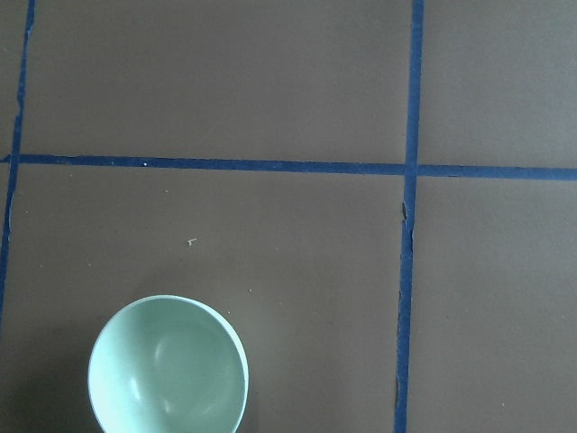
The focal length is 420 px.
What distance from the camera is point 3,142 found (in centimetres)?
44.0

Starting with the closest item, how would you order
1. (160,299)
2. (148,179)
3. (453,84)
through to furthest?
(160,299), (453,84), (148,179)

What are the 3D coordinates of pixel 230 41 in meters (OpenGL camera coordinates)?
(-0.058, 0.169, -0.405)

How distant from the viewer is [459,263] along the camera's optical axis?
357 millimetres

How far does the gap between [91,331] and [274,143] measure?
25.7 cm

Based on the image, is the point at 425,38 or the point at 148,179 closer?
the point at 425,38

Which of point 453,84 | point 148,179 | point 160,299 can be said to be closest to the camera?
point 160,299

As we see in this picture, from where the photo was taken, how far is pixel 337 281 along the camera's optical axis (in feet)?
1.22

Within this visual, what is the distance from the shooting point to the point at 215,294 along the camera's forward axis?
0.39 meters

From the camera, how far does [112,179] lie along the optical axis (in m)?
0.42

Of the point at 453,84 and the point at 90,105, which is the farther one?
the point at 90,105

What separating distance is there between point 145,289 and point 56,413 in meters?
0.15

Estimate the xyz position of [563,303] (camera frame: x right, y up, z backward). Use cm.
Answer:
(22.6, -7.3, -34.2)

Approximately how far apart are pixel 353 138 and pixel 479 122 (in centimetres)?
10.8

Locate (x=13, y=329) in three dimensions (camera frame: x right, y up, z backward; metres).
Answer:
(-0.282, -0.117, -0.423)

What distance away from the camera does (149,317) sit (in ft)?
1.19

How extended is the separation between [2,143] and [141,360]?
276mm

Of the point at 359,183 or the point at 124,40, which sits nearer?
the point at 359,183

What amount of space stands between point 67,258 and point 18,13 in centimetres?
27.4

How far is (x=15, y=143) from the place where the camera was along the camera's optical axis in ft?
1.44

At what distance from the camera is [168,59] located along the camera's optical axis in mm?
415

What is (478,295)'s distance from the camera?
353mm

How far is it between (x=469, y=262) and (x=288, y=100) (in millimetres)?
217
